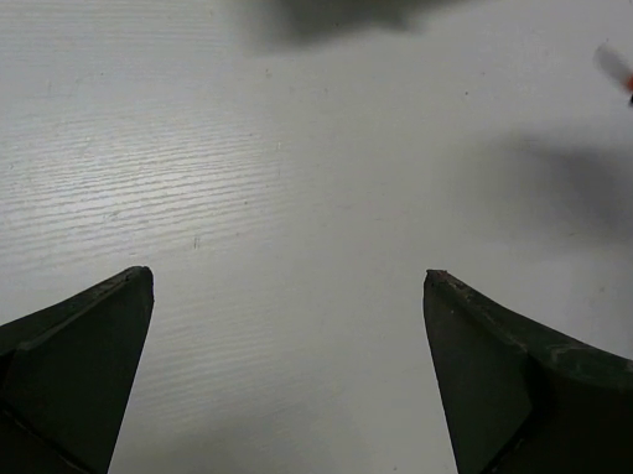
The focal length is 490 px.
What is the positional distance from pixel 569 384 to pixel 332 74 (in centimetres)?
30.2

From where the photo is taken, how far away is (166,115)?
0.957 ft

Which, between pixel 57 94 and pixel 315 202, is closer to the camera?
pixel 57 94

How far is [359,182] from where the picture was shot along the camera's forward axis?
1.097 ft

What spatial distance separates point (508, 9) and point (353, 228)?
0.815 feet

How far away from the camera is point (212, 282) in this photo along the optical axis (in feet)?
0.946

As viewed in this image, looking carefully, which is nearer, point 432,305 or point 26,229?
point 432,305

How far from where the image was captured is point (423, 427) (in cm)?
32.6

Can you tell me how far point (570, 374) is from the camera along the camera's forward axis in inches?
2.81

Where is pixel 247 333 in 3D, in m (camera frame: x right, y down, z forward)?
(-0.042, 0.058, 0.292)

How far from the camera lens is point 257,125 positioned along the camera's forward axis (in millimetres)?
313

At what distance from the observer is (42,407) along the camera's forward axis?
0.088 m

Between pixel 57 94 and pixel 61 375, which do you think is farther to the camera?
pixel 57 94

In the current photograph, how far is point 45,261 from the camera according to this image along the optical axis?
0.257 m

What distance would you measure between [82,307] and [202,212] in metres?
0.189

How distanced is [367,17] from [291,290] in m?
0.209

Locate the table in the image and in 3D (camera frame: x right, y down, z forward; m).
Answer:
(226,171), at (-0.056, -0.041, 0.301)

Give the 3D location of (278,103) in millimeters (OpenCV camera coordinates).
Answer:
(-26, -89, 321)
